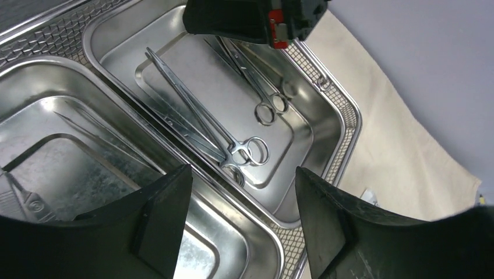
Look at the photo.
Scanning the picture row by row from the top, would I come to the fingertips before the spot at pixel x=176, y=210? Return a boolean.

true

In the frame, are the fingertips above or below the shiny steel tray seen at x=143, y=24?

below

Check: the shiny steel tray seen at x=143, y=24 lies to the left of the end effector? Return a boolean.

true

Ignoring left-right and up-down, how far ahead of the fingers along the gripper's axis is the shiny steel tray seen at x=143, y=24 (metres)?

0.163

